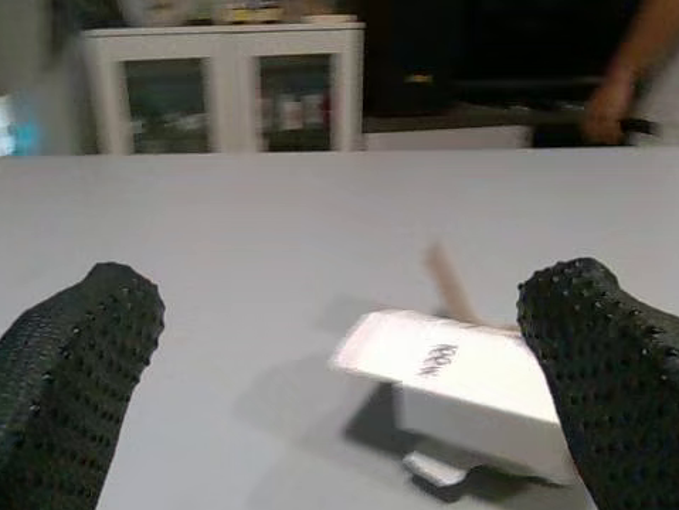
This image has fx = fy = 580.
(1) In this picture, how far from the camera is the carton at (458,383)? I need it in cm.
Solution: ~22.3 cm
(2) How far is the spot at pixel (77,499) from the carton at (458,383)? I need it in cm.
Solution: ~17.2 cm
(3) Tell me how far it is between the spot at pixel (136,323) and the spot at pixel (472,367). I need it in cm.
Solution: ~16.6 cm
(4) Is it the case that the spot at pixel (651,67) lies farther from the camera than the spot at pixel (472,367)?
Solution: yes
